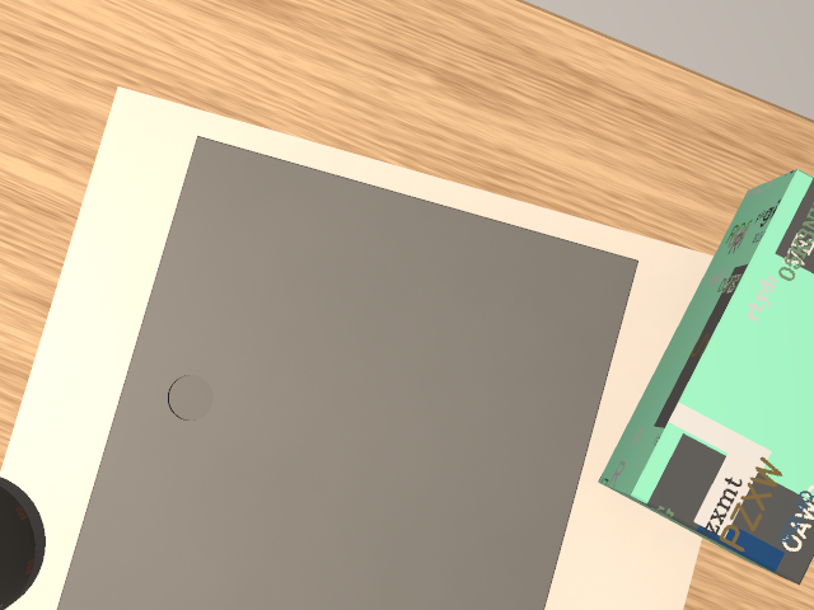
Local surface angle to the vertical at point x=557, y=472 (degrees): 90
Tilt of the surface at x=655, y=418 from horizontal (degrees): 90
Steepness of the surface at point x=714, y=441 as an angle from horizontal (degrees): 0
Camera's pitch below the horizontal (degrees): 85
